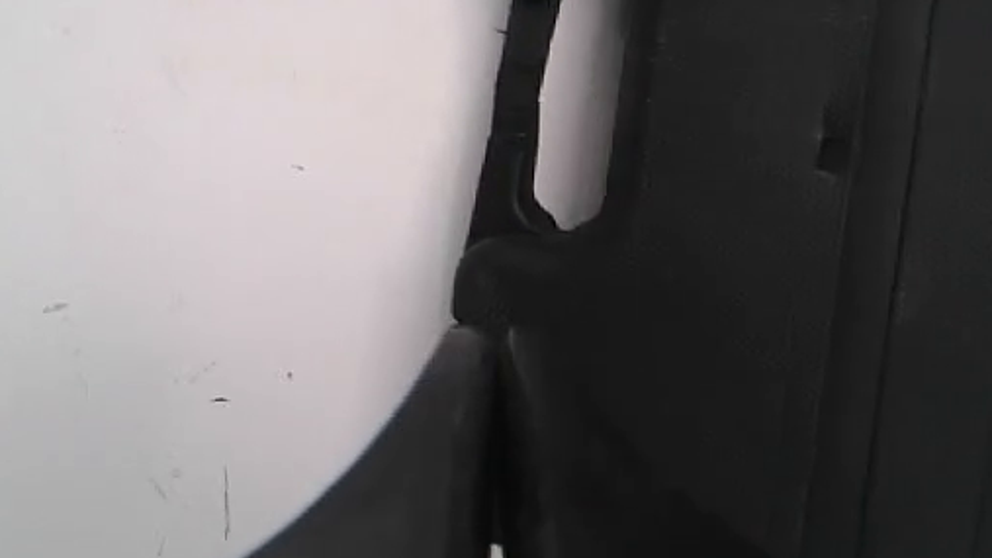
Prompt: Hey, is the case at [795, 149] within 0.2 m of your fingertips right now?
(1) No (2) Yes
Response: (2)

